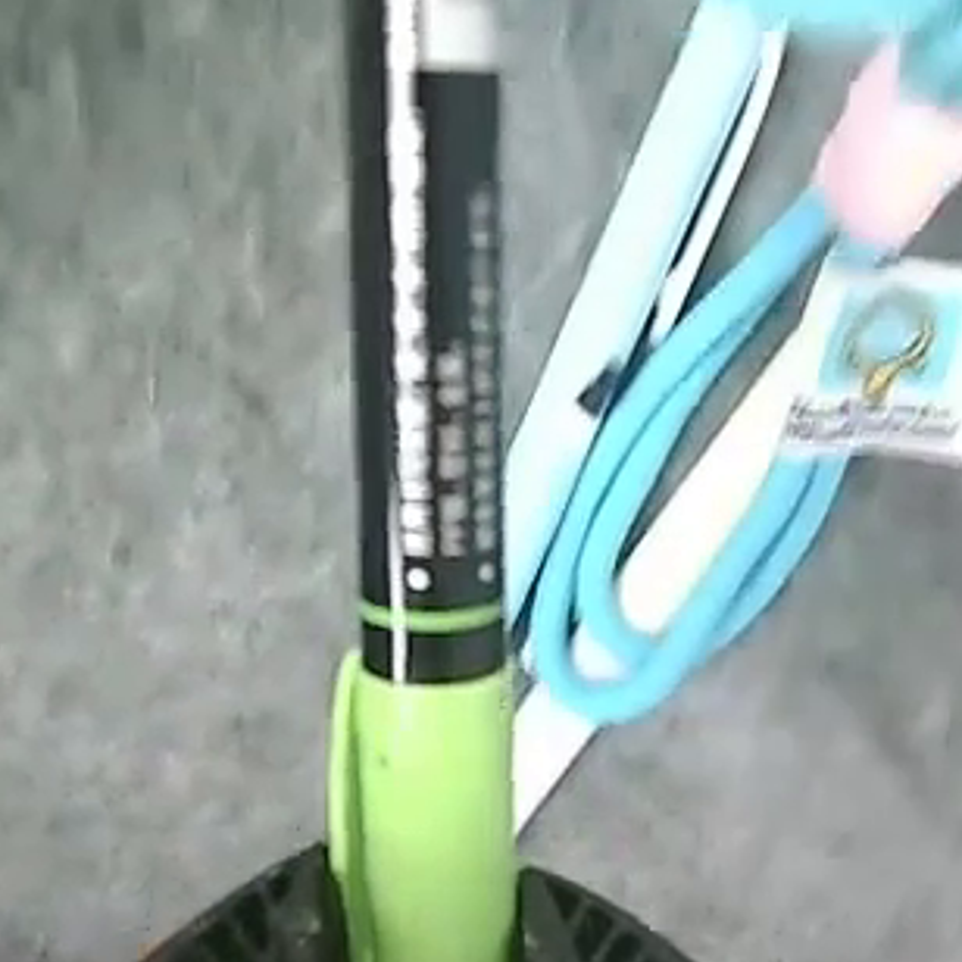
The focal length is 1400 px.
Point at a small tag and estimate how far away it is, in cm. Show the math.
Location: (907, 345)
Edge pixels: (894, 458), (918, 259)
Size in pixels = √((918 - 894)² + (458 - 259)²) = 200 px
True size ≈ 2.9 cm
Depth = focal length · true size / size in pixels = 1400 · 2.9 / 200 = 20.3 cm
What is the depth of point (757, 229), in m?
0.204
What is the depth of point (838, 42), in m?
0.194
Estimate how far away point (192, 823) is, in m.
0.237
